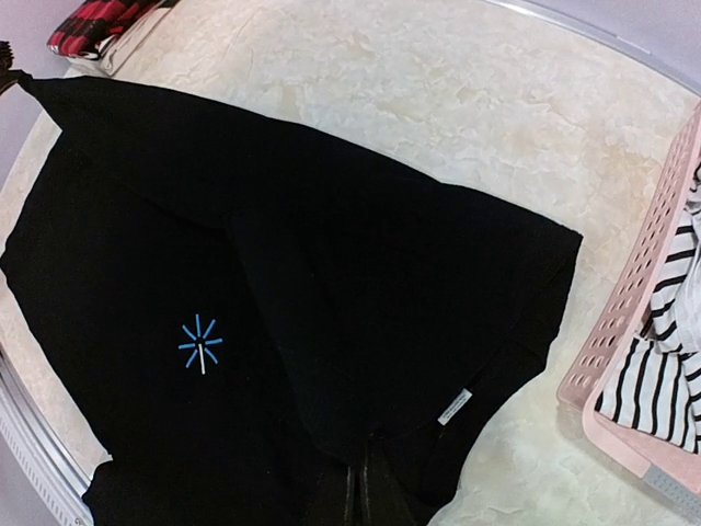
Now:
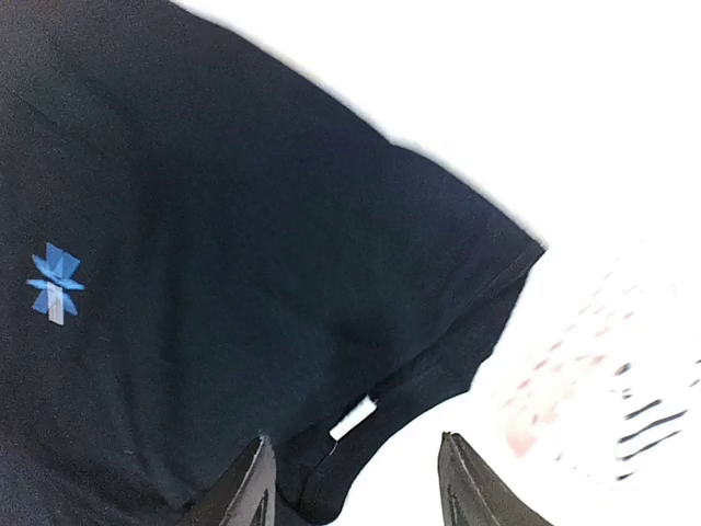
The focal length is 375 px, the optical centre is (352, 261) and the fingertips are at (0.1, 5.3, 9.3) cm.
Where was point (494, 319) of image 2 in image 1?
[553, 303]
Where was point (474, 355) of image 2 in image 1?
[543, 336]
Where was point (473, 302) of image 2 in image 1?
[533, 292]
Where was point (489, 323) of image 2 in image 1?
[549, 307]
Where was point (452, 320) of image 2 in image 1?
[521, 310]
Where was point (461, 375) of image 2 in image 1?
[537, 355]
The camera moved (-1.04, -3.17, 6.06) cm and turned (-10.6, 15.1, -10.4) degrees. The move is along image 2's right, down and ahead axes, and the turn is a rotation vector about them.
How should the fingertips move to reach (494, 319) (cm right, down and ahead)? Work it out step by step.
Match in image 1: (553, 303)
Lens distortion: too large to triangulate
Depth ≈ 19.9 cm
Right of the camera ≈ 8.0 cm
Down from the camera ≈ 3.2 cm
From the fingertips = (right, down, depth) - fingertips = (8.0, 3.2, 19.9) - (0.1, 5.3, 9.3) = (7.9, -2.1, 10.6) cm
If I closed now, would that point be between the fingertips? no
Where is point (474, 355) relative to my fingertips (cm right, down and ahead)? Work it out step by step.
Match in image 1: (543, 336)
Lens distortion: too large to triangulate
Depth ≈ 20.0 cm
Right of the camera ≈ 6.9 cm
Down from the camera ≈ 5.3 cm
From the fingertips = (right, down, depth) - fingertips = (6.9, 5.3, 20.0) - (0.1, 5.3, 9.3) = (6.8, 0.0, 10.7) cm
If I closed now, would that point be between the fingertips? no
